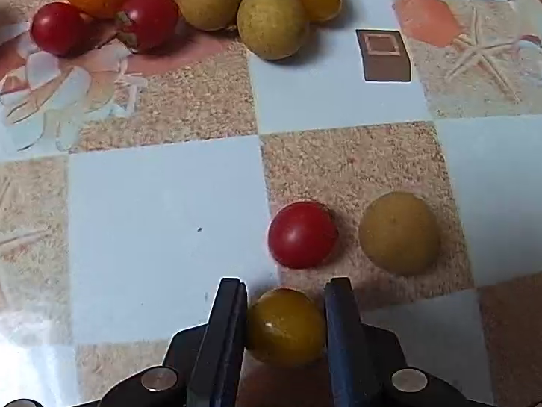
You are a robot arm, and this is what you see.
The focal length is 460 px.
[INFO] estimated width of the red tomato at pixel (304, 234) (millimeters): 20
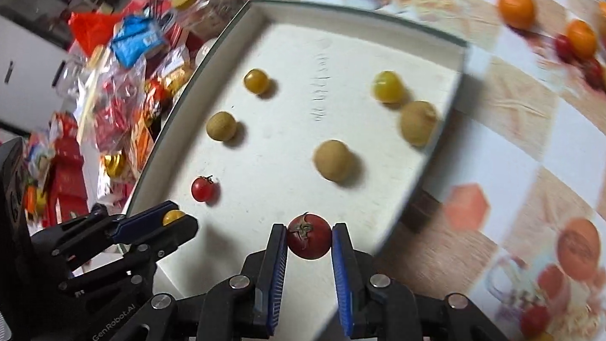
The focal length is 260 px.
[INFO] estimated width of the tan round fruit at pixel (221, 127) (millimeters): 24
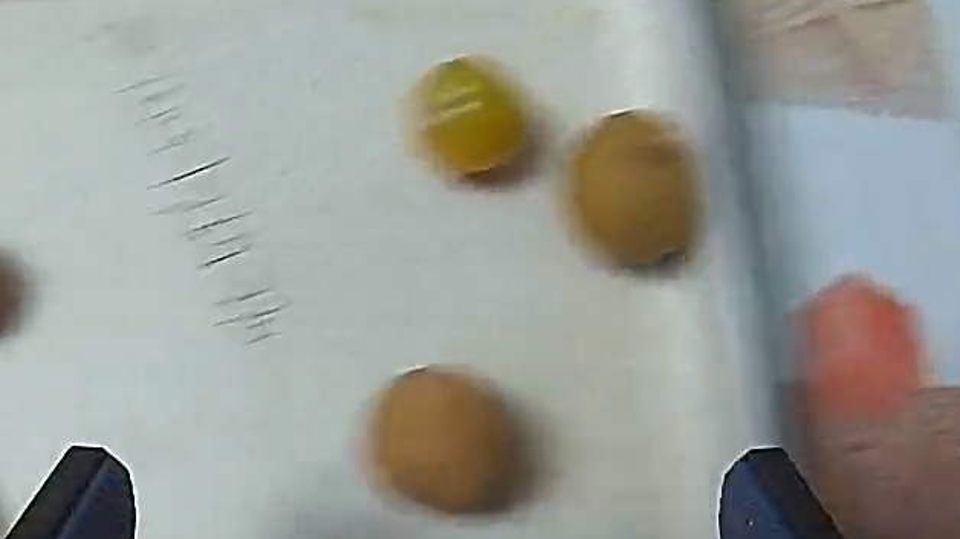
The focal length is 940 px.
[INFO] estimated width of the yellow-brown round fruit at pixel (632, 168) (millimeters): 24
